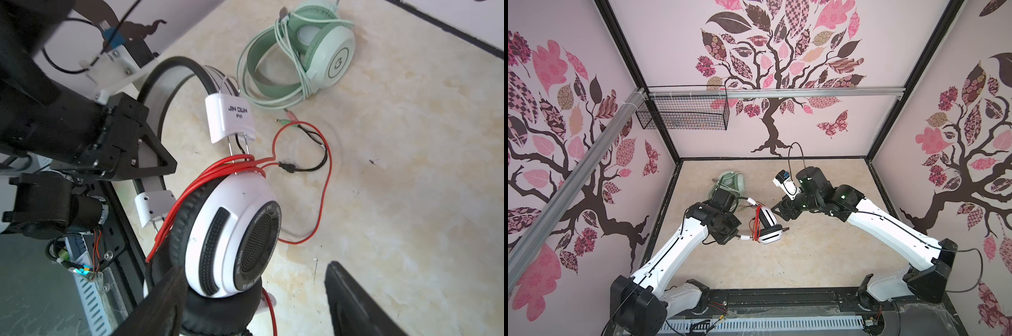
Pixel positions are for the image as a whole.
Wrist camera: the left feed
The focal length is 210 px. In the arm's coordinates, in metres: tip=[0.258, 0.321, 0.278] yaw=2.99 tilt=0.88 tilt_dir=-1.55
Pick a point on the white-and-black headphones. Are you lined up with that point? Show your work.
White-and-black headphones: at (224, 237)
Where the gripper would land if lowered straight down: (284, 255)
Error right in the image: about -0.026 m
Error up in the image: about 0.016 m
Image right, in the arm's axes = (cos(yaw), sin(yaw)) = (cos(2.99), sin(2.99)) = (-0.989, 0.151)
Image up, in the arm's axes = (-sin(yaw), cos(yaw)) = (-0.151, -0.989)
Move = error right * image right + error up * image up = -0.026 * (-0.989, 0.151) + 0.016 * (-0.151, -0.989) = (0.023, -0.020) m
Target = tip + move = (0.258, 0.321) + (0.023, -0.020) = (0.281, 0.301) m
Length of the move = sqrt(0.023^2 + (-0.020)^2) = 0.030 m
Lined up (within 0.02 m)? 0.030 >= 0.02, so no
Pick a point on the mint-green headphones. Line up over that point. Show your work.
Mint-green headphones: at (316, 51)
Where the gripper would land if lowered straight down: (284, 255)
Error right in the image: about 0.076 m
Error up in the image: about 0.293 m
Image right, in the arm's axes = (cos(yaw), sin(yaw)) = (cos(2.99), sin(2.99)) = (-0.989, 0.151)
Image up, in the arm's axes = (-sin(yaw), cos(yaw)) = (-0.151, -0.989)
Move = error right * image right + error up * image up = 0.076 * (-0.989, 0.151) + 0.293 * (-0.151, -0.989) = (-0.119, -0.278) m
Target = tip + move = (0.258, 0.321) + (-0.119, -0.278) = (0.139, 0.043) m
Length of the move = sqrt((-0.119)^2 + (-0.278)^2) = 0.302 m
Lined up before moving (within 0.02 m)? 0.302 >= 0.02, so no
